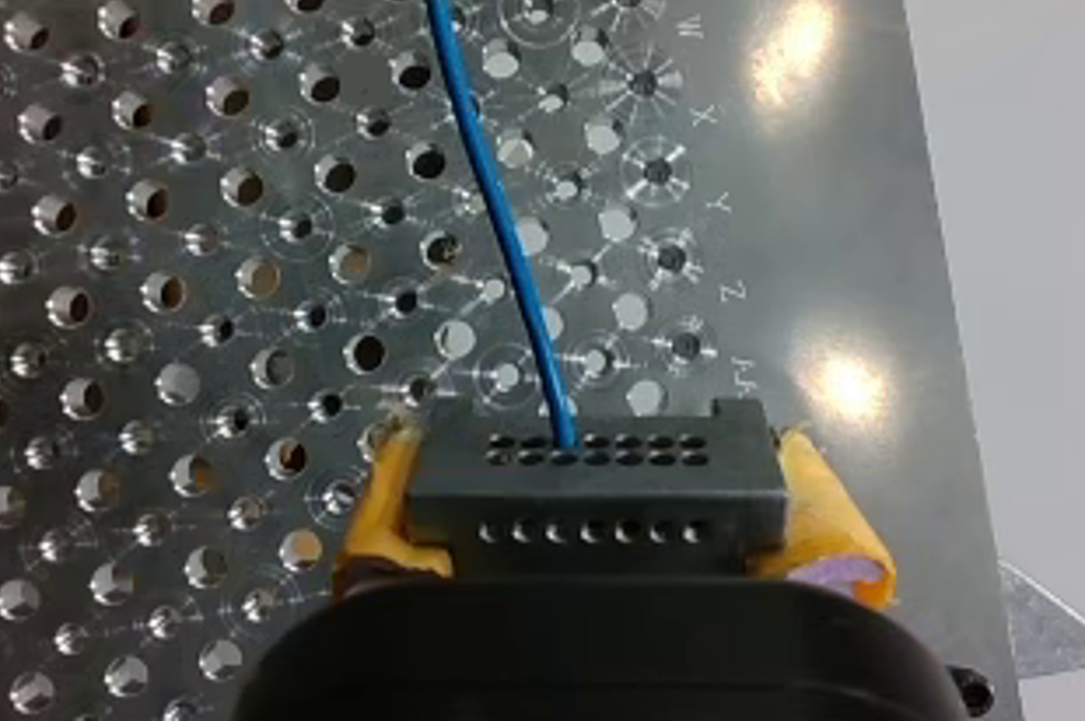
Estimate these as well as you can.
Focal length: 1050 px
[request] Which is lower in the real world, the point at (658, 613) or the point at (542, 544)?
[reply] the point at (542, 544)
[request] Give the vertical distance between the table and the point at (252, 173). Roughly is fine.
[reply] ~0.00 m
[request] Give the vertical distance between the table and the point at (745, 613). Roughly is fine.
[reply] ~0.15 m
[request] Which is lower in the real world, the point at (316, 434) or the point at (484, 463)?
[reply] the point at (316, 434)
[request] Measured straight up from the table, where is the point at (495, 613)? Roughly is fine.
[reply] ~0.15 m
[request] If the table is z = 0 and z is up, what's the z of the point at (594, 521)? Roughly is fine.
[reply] ~0.12 m
